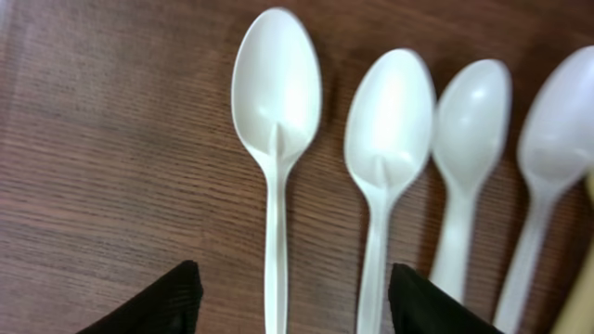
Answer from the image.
The depth of the point at (495, 314) is 15.7 cm.
The depth of the point at (415, 48) is 13.3 cm.
The depth of the point at (114, 159) is 13.5 cm.
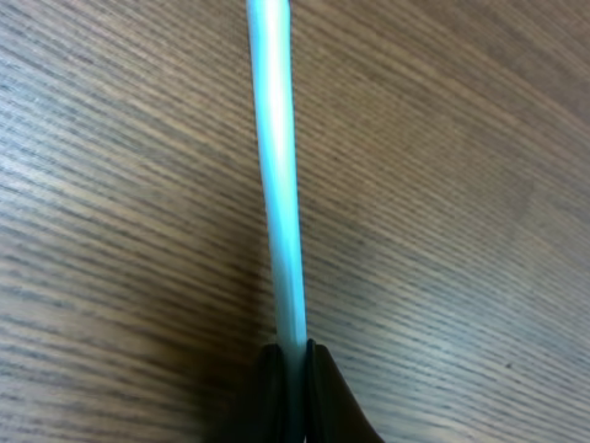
The depth of the point at (84, 19) is 8.9 cm.
The depth of the point at (518, 319) is 14.1 cm.
The depth of the point at (400, 198) is 12.1 cm.
